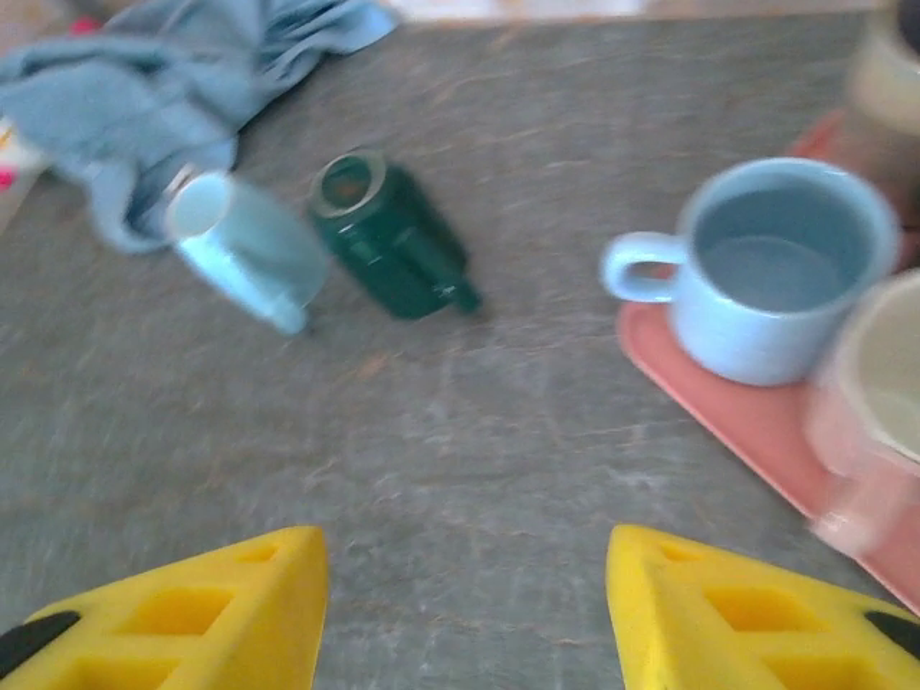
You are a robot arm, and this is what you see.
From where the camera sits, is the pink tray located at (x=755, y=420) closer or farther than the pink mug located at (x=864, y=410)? farther
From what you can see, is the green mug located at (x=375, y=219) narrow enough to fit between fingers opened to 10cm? yes
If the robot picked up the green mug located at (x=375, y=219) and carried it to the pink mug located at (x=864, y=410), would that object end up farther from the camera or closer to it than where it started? closer
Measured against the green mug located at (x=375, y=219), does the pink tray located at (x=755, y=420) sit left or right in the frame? right
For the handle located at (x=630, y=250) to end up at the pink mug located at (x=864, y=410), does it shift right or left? right
